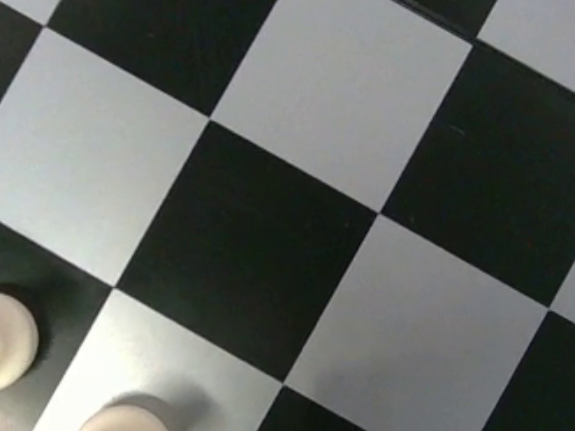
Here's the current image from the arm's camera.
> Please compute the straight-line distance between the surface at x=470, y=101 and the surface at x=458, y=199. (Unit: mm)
That's roughly 16 millimetres.
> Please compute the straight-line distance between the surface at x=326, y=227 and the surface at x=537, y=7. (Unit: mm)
That's roughly 50 millimetres.
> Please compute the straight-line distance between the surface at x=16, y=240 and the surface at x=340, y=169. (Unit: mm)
That's roughly 54 millimetres.
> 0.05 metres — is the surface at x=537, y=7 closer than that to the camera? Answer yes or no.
no
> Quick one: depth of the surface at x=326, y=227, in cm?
Depth: 11.1 centimetres.
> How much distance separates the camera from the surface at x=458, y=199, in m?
0.111 metres.
